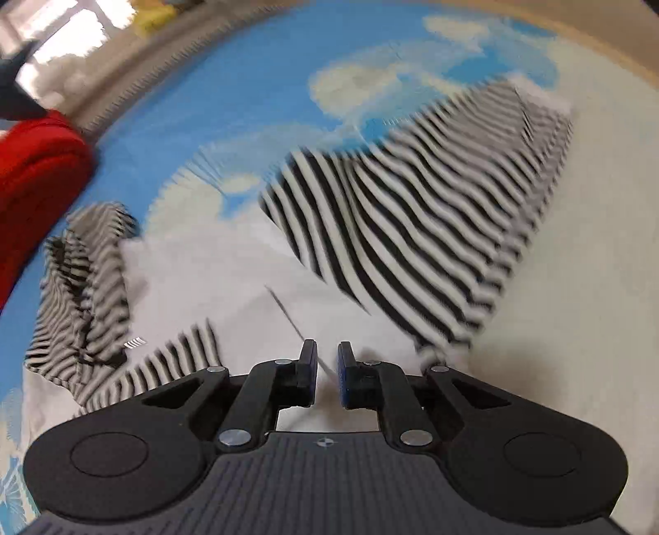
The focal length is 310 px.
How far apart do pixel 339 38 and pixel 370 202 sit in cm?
45.0

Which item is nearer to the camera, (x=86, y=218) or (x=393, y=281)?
(x=393, y=281)

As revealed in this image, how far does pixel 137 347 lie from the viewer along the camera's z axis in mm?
250

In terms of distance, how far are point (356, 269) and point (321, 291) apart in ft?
0.097

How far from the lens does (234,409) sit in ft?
0.223

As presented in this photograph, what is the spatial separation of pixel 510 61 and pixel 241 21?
0.920 meters

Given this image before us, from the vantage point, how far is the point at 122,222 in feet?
1.022

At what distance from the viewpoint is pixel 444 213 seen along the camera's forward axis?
0.746ft

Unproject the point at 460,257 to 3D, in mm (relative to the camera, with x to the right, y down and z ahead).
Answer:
(97, -14, 214)

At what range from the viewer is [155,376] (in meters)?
0.226

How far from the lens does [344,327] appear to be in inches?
8.30

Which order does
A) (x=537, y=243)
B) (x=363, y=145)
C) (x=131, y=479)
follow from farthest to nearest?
1. (x=363, y=145)
2. (x=537, y=243)
3. (x=131, y=479)

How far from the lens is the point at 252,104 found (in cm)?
40.7

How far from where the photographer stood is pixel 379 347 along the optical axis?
20.0cm

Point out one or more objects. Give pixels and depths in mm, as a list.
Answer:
- striped sleeve (411, 231): 229 mm
- hood (82, 280): 316 mm

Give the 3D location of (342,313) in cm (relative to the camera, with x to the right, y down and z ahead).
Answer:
(0.9, 2.7, 21.6)

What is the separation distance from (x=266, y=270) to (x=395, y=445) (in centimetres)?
20.3

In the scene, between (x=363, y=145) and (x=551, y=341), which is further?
(x=363, y=145)
